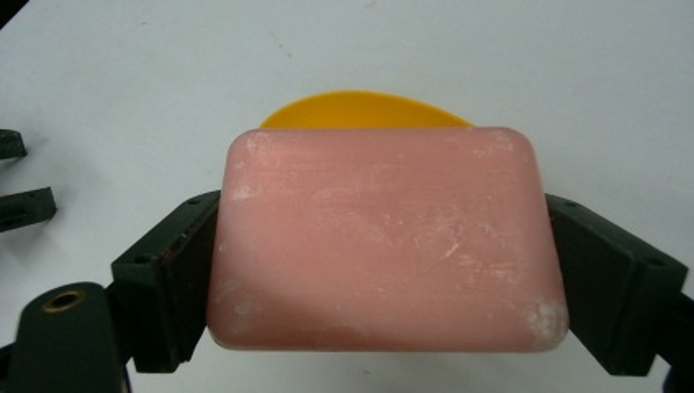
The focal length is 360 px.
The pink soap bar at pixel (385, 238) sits 73 mm from the camera.
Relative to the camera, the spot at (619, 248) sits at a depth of 66 mm.
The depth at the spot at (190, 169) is 246 mm.
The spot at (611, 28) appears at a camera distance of 210 mm.
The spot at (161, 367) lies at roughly 67 mm from the camera.
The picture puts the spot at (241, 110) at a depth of 254 mm.
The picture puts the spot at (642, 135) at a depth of 183 mm.
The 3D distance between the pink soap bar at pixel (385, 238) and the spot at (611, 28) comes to 230 mm.
